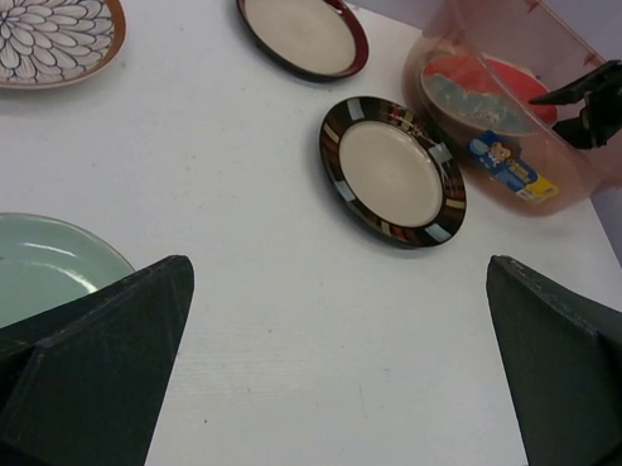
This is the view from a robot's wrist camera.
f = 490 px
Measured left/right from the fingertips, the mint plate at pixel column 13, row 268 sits 9.9 in to the left.
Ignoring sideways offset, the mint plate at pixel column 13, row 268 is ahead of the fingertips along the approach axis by 4.6 in.
